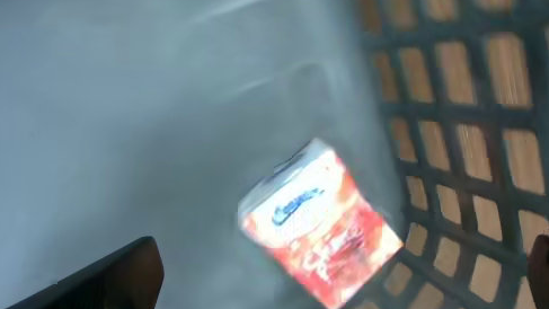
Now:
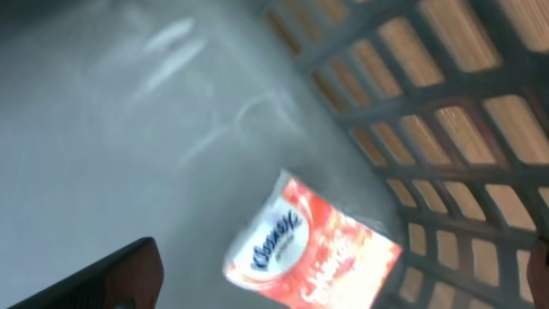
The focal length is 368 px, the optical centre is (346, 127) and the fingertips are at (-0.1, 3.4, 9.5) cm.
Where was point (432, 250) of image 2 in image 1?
[429, 253]
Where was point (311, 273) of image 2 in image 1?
[320, 244]
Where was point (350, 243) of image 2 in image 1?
[362, 225]
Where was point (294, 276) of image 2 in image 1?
[303, 243]
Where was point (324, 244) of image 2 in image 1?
[340, 220]
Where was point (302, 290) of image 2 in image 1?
[306, 258]
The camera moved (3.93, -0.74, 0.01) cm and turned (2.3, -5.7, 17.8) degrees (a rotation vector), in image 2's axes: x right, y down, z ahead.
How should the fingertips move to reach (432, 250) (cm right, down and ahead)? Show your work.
Match in image 1: (429, 253)
Lens distortion: small
Without the rotation = (429, 253) rotated by (-2.3, 5.7, -17.8) degrees = (508, 235)
Parallax in x = 508 - 432 = 76 px
Pixels from centre = 508 - 346 = 162 px
Depth = (focal length * move right - pixels from centre * move ahead) / parallax = (368 * 3.93 - 162 * 0.01) / 76 = (1446.24 - 1.62) / 76 = 1444.62 / 76 = 19.0 cm
Right of the camera = (x - centre x) * depth / focal length = (432 - 346) * 19.0 / 368 = 4.4 cm
Down from the camera = (y - centre y) * depth / focal length = (250 - 127) * 19.0 / 368 = 6.4 cm
Offset = (right, down, depth) - fingertips = (4.4, 6.4, 19.0) - (-0.1, 3.4, 9.5) = (4.5, 3.0, 9.5) cm
Between the fingers? no
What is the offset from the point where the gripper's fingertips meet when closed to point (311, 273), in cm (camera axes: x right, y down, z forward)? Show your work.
Match in image 1: (320, 244)
Lens distortion: small
Without the rotation = (320, 244) rotated by (-2.3, 5.7, -17.8) degrees = (396, 257)
Parallax in x = 396 - 311 = 85 px
Pixels from centre = 396 - 346 = 50 px
Depth = (focal length * move right - pixels from centre * move ahead) / parallax = (368 * 3.93 - 50 * 0.01) / 85 = (1446.24 - 0.5) / 85 = 1445.74 / 85 = 17.0 cm
Right of the camera = (x - centre x) * depth / focal length = (311 - 346) * 17.0 / 368 = -1.6 cm
Down from the camera = (y - centre y) * depth / focal length = (273 - 127) * 17.0 / 368 = 6.7 cm
Offset = (right, down, depth) - fingertips = (-1.6, 6.7, 17.0) - (-0.1, 3.4, 9.5) = (-1.5, 3.3, 7.5) cm
Between the fingers? no
